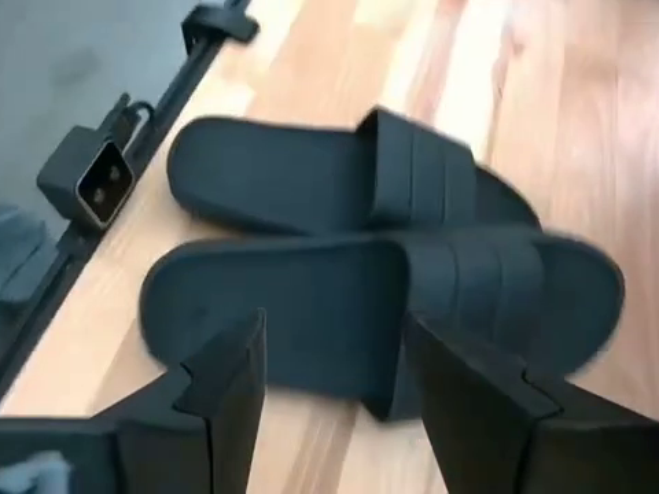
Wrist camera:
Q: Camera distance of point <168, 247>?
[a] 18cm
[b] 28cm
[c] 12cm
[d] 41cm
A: [b]
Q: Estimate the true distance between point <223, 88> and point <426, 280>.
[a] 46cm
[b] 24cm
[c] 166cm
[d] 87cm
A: [b]
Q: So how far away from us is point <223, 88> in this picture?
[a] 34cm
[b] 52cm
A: [a]
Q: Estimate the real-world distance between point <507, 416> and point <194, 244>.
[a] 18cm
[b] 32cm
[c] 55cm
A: [a]
